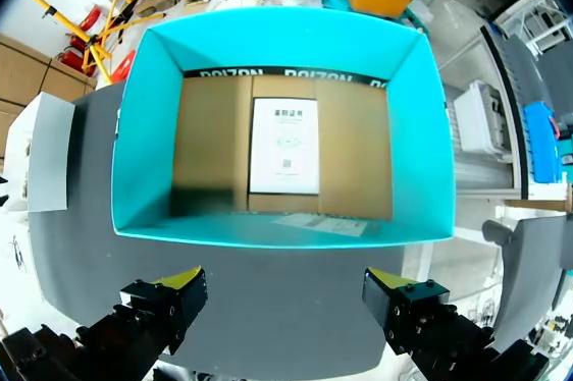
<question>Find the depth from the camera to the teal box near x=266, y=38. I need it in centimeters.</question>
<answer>24.9 cm.</answer>
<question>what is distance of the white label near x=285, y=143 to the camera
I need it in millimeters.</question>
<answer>346 mm.</answer>
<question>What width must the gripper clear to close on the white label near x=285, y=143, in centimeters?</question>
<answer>11.1 cm.</answer>
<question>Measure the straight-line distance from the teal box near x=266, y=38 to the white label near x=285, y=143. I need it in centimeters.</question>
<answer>17.4 cm.</answer>
